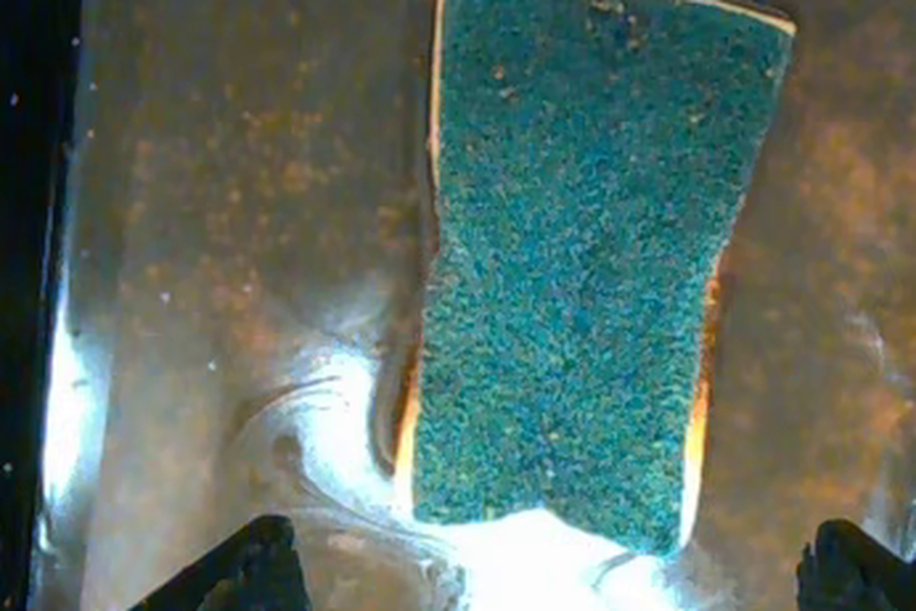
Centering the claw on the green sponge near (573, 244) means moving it 0.2 inches to the right and 0.7 inches up.
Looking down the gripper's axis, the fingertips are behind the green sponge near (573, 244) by 1.9 inches.
